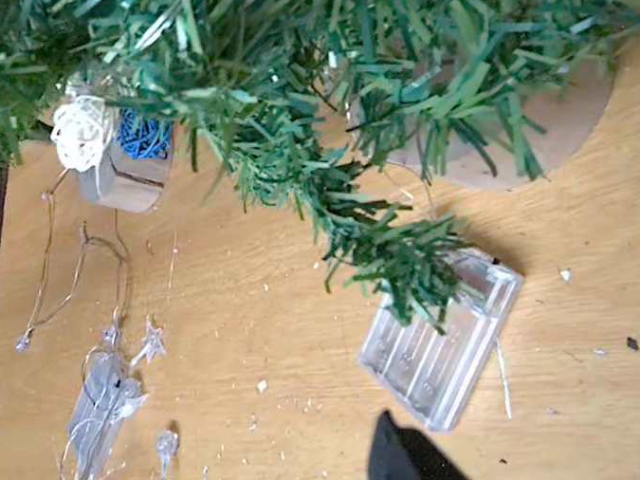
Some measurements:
What's the range from the camera to pixel (264,430)?
=> ~0.432 m
How far away does pixel (479,27) sit from the point where this was shot?
=> ~0.179 m
Give me the direct distance from pixel (146,459) to pixel (96,194).
=> ~0.206 m
Pixel (96,194) is less than 0.8 m from camera, true? (Y/N)
=> Y
Pixel (595,469): less than 0.49 m from camera? (Y/N)
=> Y
What depth would a depth sensor at the camera report for pixel (612,157)?
=> ~0.313 m
